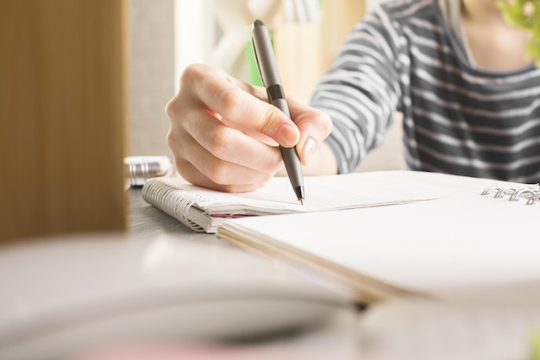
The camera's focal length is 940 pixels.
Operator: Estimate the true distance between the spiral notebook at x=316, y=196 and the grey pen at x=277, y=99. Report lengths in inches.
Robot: 3.2
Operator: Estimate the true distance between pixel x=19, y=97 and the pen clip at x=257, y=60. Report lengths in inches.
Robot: 11.0
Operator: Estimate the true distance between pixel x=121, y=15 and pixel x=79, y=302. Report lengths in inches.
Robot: 6.1
